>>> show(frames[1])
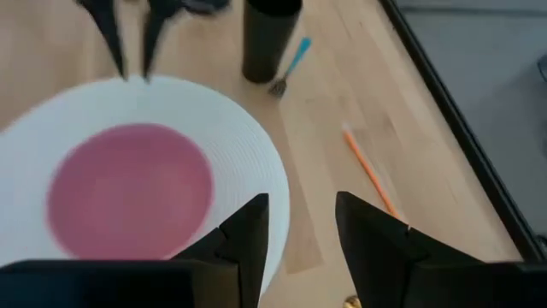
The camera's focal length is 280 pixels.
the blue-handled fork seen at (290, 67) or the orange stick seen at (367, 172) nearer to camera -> orange stick
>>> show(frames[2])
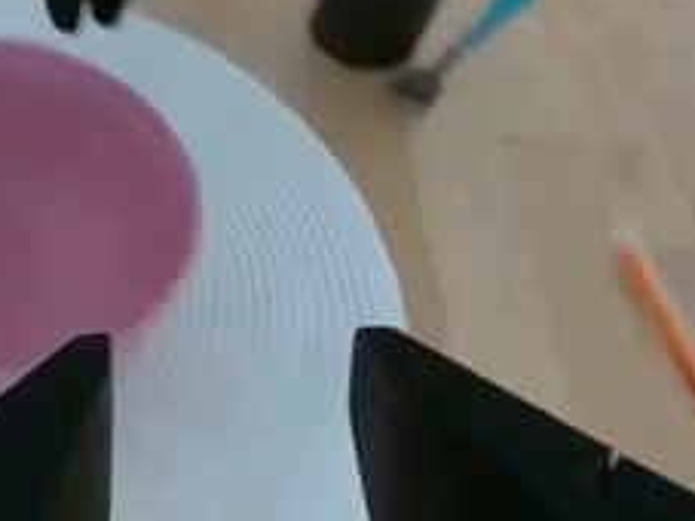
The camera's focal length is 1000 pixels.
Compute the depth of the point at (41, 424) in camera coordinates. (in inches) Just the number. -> 3.0
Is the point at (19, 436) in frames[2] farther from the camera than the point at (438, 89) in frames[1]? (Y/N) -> N
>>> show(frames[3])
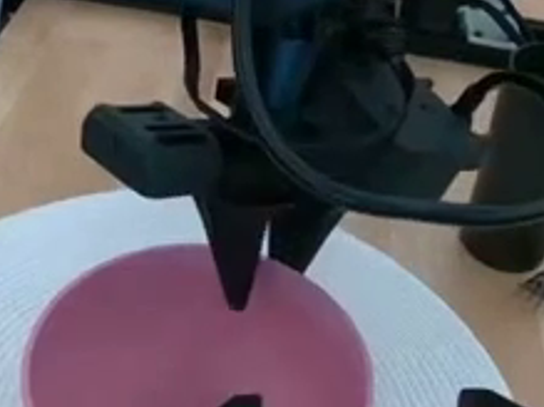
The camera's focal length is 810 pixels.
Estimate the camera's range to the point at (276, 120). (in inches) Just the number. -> 12.5
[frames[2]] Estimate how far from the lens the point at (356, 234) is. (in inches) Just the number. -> 17.5
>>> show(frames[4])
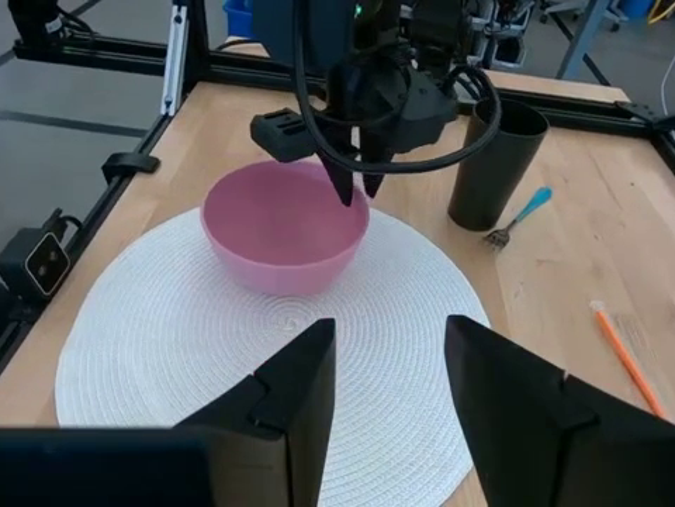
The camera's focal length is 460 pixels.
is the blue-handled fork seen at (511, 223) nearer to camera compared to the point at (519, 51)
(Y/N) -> Y
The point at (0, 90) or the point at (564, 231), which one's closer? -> point at (564, 231)
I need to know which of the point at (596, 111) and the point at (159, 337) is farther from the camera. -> point at (596, 111)
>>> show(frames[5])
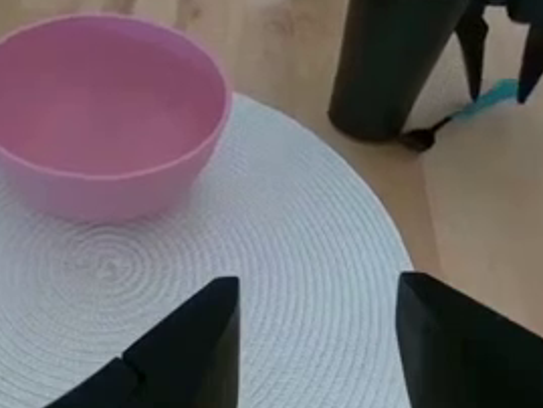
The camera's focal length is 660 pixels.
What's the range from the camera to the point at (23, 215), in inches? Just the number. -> 15.1
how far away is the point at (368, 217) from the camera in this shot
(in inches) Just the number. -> 16.9
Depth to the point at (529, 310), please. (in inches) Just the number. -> 16.0
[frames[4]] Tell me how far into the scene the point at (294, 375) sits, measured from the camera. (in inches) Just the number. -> 2.9
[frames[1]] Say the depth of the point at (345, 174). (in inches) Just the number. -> 15.7
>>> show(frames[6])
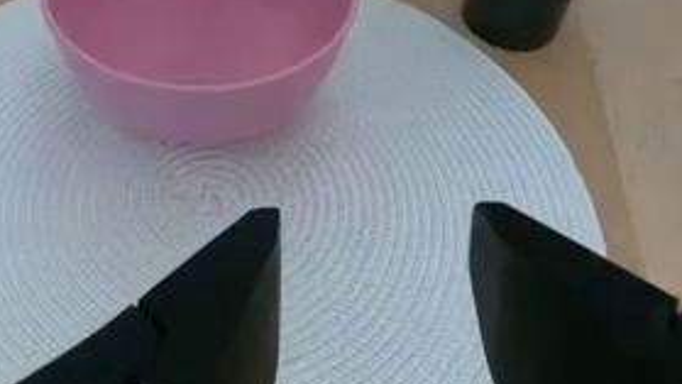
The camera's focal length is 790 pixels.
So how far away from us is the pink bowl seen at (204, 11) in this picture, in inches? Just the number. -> 16.8
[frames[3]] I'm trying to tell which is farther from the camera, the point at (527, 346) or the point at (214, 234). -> point at (527, 346)
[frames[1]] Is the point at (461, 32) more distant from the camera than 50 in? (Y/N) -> Y
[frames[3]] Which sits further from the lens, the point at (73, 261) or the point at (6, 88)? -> point at (6, 88)
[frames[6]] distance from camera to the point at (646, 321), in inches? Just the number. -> 2.9
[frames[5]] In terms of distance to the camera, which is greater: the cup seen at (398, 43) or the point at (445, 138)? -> point at (445, 138)
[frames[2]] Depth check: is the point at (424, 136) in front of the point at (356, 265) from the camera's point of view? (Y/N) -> N
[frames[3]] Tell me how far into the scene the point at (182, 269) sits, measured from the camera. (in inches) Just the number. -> 15.5
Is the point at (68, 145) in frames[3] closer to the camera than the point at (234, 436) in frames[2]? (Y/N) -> N
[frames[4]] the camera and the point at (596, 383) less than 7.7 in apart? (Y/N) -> N
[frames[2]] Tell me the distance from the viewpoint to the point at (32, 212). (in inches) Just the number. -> 14.5
